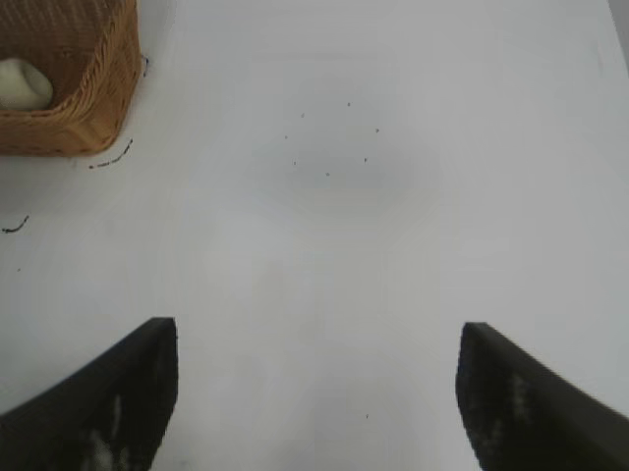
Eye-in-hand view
Estimate how far from the lens the spot at (585, 84) is. (in centimetres) Format: JSON
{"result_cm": 52.0}

What distance separates the spot at (506, 28) from the camera? (in centimetres) Format: JSON
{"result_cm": 58.5}

Determine the additional camera distance of the spot at (270, 122) over the spot at (232, 435). (in centimetres) Format: JSON
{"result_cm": 18.3}

Pick the farther one: the spot at (417, 363) or the spot at (256, 125). Format: JSON
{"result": "spot at (256, 125)"}

